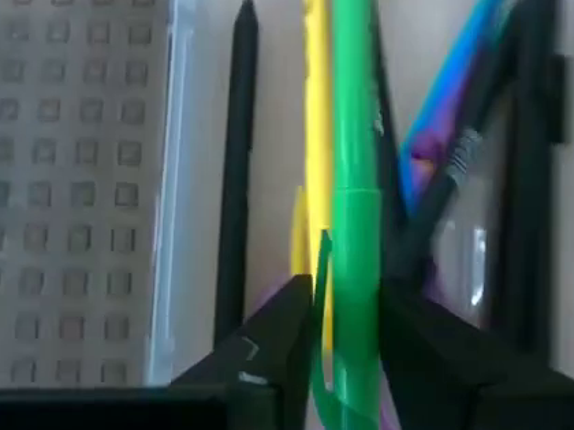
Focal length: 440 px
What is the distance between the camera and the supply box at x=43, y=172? 0.198m
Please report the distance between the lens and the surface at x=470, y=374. 0.060m
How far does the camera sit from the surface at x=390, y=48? 0.173m
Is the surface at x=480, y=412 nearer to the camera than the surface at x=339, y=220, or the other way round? the surface at x=480, y=412
